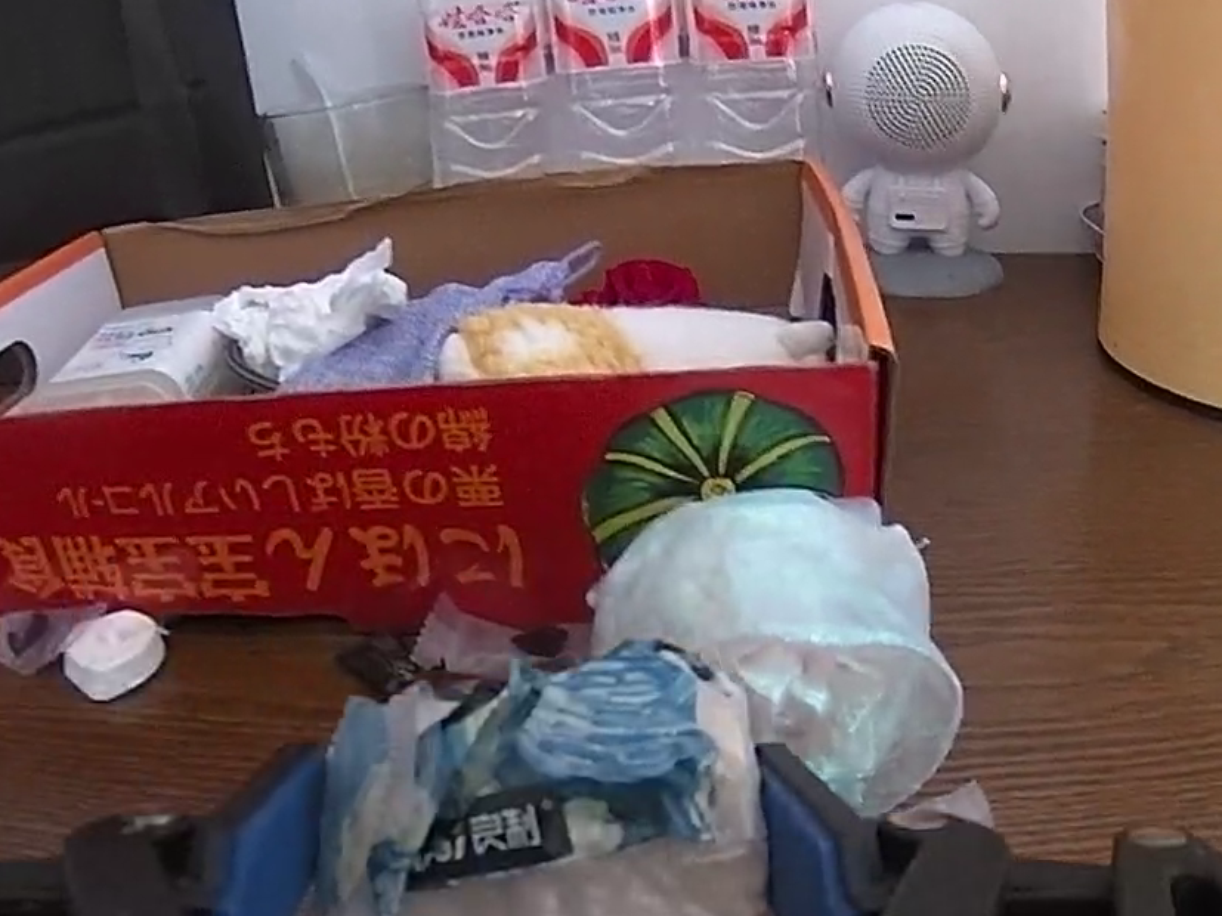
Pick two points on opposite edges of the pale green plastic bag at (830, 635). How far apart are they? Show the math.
Real span ≈ 6.8 cm
Opposite edges: (650, 523), (961, 717)
Span in pixels = √((961 - 650)² + (717 - 523)²) = 367 px
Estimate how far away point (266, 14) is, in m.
0.55
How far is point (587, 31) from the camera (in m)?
0.47
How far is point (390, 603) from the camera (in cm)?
27.8
